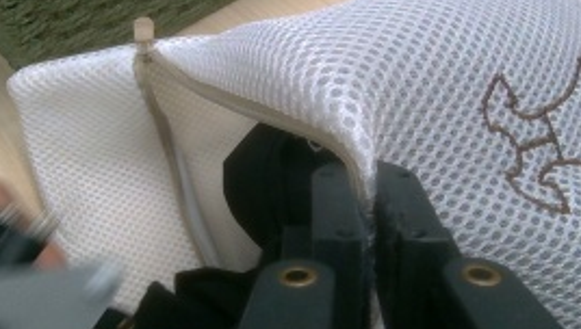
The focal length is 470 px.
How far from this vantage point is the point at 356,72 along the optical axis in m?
0.125

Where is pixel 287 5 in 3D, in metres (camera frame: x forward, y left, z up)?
(0.366, 0.002, 0.124)

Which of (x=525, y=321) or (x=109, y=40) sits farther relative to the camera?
(x=109, y=40)

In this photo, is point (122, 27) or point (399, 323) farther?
point (122, 27)

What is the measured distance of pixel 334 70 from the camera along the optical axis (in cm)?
12.3

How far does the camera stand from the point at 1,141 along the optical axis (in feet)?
0.966

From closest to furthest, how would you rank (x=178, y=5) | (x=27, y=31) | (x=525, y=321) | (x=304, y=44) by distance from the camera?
(x=525, y=321) → (x=304, y=44) → (x=27, y=31) → (x=178, y=5)

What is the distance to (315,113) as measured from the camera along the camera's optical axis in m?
0.113

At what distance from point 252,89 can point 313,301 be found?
0.086 metres

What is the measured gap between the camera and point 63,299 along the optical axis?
97 mm

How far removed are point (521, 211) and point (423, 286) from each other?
0.266 ft

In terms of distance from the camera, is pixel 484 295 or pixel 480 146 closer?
pixel 484 295

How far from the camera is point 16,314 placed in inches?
3.60

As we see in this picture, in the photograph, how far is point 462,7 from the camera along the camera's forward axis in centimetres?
16.7

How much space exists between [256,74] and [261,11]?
0.244 meters

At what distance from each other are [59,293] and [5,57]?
0.289 m

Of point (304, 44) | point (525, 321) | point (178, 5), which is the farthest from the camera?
point (178, 5)

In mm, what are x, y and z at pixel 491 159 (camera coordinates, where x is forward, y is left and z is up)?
(147, -64, 2)

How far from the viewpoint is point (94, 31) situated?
1.002ft

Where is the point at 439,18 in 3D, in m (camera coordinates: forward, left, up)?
(0.160, -0.051, 0.051)

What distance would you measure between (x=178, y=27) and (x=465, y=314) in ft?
1.078

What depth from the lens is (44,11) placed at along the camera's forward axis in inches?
10.92
